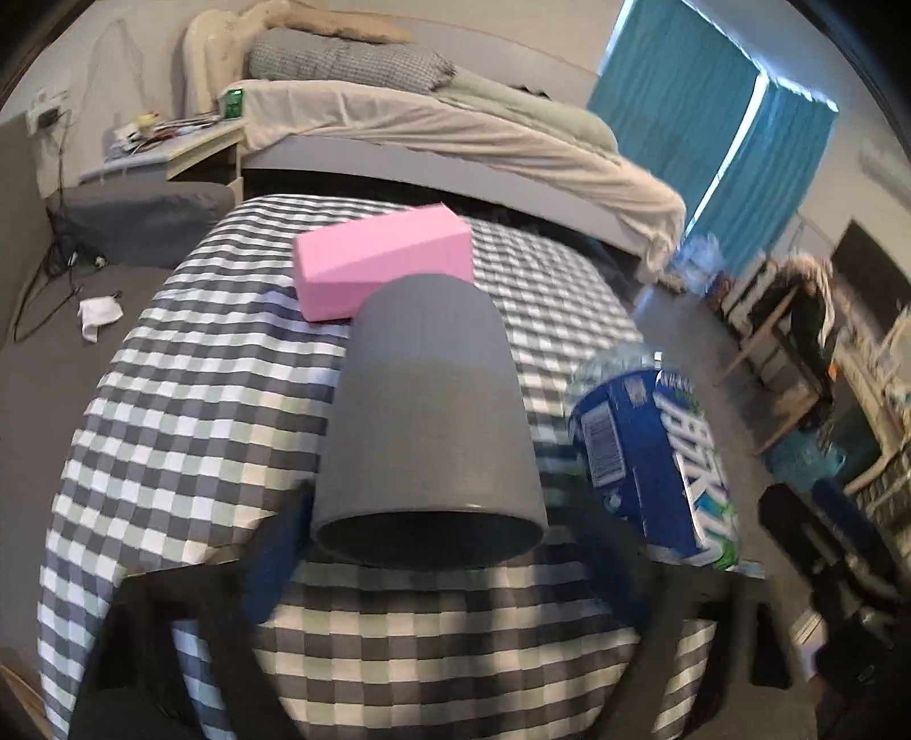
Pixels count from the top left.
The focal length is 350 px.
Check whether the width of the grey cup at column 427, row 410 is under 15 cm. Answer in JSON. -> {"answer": true}
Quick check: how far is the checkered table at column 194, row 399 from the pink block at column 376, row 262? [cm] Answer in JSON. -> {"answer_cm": 11.5}
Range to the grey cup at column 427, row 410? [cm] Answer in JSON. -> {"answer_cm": 9.0}
